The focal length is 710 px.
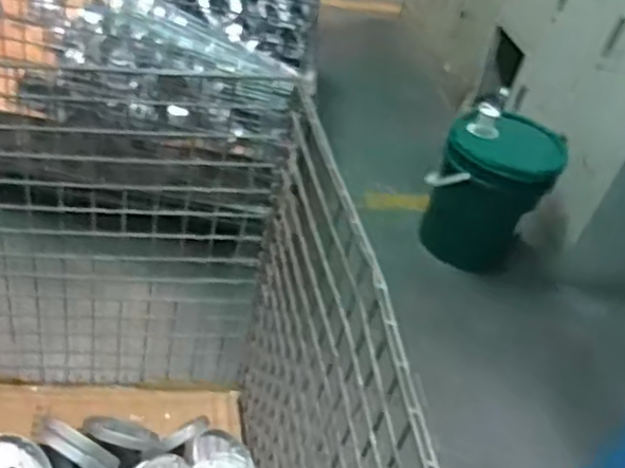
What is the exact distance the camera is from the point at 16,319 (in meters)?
1.241

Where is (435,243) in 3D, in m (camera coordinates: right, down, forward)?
(0.353, 0.032, 2.191)

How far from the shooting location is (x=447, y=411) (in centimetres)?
212.6

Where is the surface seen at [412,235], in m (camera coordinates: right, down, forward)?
(0.288, 0.007, 2.183)

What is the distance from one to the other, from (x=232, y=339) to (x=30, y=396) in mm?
417

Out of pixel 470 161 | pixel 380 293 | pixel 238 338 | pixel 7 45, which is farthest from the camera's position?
pixel 470 161

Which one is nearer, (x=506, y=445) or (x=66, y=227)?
(x=66, y=227)

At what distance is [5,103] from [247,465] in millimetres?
1109

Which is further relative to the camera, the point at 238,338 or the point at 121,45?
the point at 121,45

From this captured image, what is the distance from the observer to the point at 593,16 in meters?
2.046

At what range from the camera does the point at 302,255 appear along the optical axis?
0.983 m

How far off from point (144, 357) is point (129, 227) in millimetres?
337

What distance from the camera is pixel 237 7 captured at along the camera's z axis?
1930 millimetres

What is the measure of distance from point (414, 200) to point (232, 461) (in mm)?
1392

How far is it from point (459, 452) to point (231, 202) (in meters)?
1.260

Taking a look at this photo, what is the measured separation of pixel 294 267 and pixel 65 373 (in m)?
0.604

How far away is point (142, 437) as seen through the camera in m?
1.235

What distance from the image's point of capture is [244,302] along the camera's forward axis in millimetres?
1318

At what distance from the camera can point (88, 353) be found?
1322mm

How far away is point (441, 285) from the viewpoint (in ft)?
7.163

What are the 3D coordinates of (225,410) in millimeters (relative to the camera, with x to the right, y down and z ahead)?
(-177, 358, 1414)

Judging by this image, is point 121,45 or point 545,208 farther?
point 545,208

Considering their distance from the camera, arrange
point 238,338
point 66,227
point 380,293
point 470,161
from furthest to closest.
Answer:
point 470,161 → point 238,338 → point 66,227 → point 380,293
